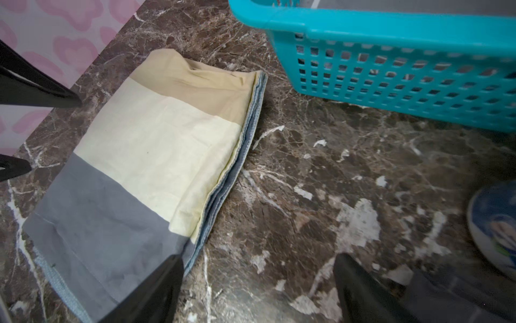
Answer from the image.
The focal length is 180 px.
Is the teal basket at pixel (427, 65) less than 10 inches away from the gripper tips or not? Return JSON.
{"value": true}
